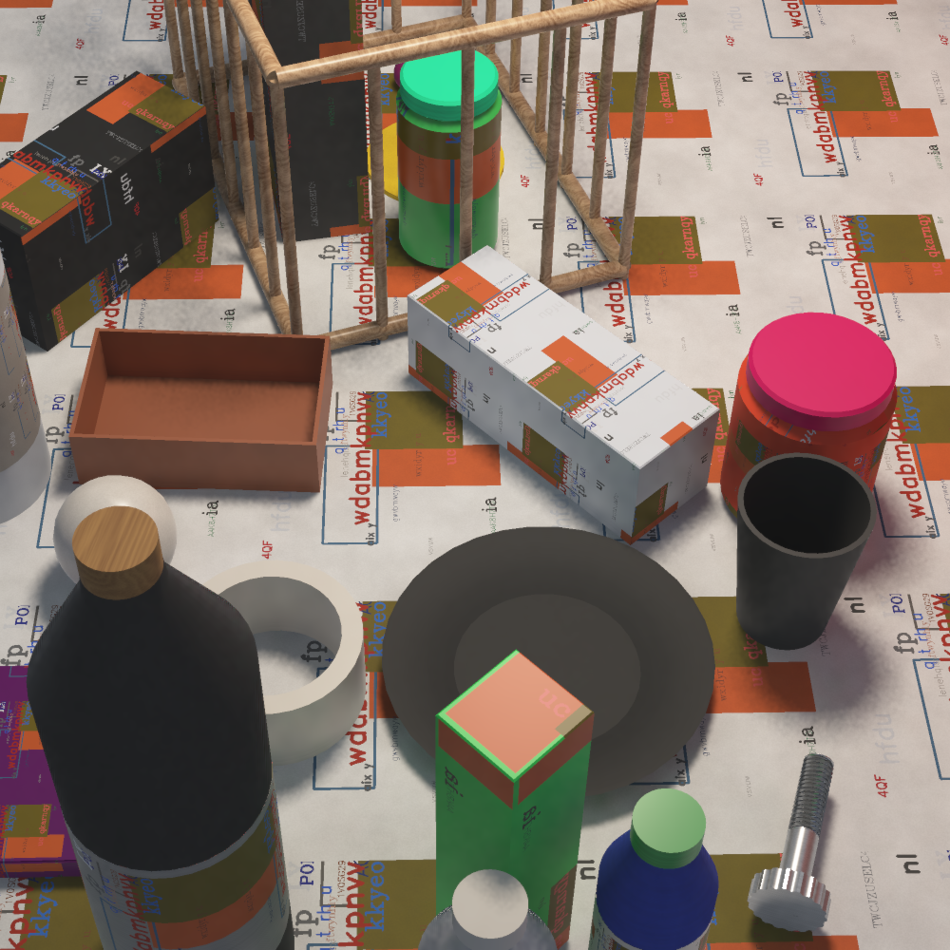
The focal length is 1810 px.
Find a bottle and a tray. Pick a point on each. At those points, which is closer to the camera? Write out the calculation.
Bottle: at (656, 880), depth ≈ 74.5 cm
Tray: at (204, 406), depth ≈ 110.1 cm
Comparison: 74.5 < 110.1
Closer: bottle
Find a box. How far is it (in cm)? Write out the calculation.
Position in the image: (103, 203)
Edge pixels: (45, 133), (151, 271)
Span in the image = sqrt((151 - 45)^2 + (271 - 133)^2) = 174 px
True span ≈ 11.2 cm
Distance from the camera = focal length * true span / span in the image = 1810 * 11.2 / 174 = 116.5 cm
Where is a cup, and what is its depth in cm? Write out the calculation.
Position in the image: (804, 522)
Edge pixels: (805, 646), (807, 454)
Span in the image = sqrt((807 - 805)^2 + (646 - 454)^2) = 192 px
True span ≈ 10.8 cm
Distance from the camera = focal length * true span / span in the image = 1810 * 10.8 / 192 = 101.8 cm
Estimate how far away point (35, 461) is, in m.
1.04
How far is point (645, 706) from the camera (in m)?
0.96
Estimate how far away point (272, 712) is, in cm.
90.2
